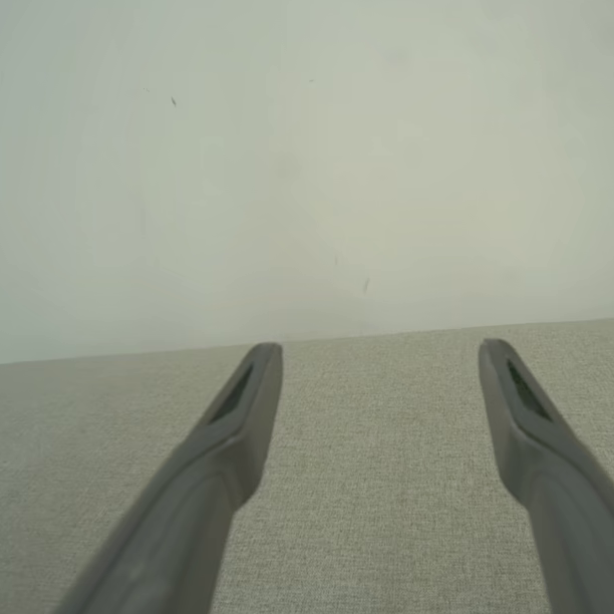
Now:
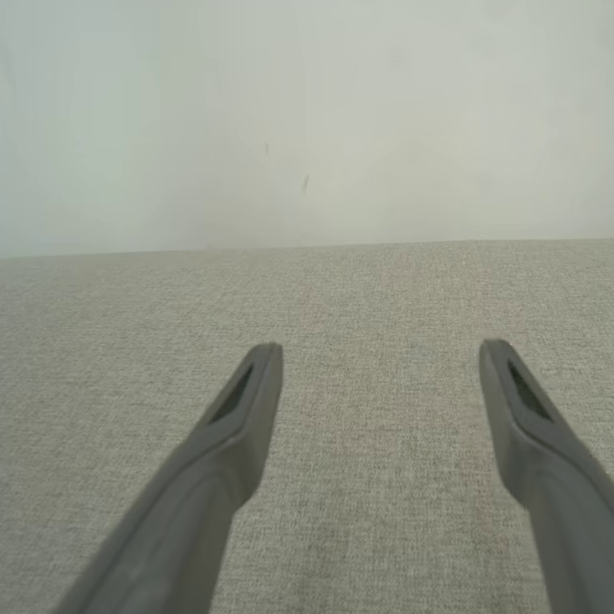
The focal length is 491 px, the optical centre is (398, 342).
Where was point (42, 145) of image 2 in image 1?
[167, 266]
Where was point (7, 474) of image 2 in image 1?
hidden
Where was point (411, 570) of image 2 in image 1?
[474, 536]
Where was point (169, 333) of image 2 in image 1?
[291, 401]
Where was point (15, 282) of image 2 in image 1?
[167, 370]
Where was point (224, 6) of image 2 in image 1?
[309, 163]
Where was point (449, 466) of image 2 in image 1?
[495, 477]
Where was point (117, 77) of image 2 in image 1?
[228, 215]
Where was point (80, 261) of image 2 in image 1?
[209, 353]
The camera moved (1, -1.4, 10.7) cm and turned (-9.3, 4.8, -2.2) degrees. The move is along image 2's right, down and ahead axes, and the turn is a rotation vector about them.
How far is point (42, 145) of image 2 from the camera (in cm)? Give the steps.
In image 1: (167, 266)
Lens distortion: too large to triangulate
Depth by eye ~ 49.5 cm
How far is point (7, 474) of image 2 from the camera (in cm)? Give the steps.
In image 1: hidden, so can't triangulate
Depth by eye ~ 18.8 cm
